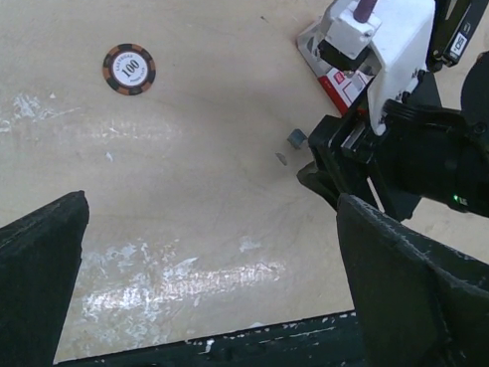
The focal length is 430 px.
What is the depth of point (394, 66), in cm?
21.8
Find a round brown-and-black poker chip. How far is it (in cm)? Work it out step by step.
Pixel: (127, 63)
Edge pixels: (102, 69), (155, 69)
Apparent size = 155 - 102 = 53 px
Real size ≈ 3.9 cm
Depth = focal length * real size / apparent size = 430 * 3.9 / 53 = 31.6 cm
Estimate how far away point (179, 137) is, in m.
0.34
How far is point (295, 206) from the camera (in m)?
0.38
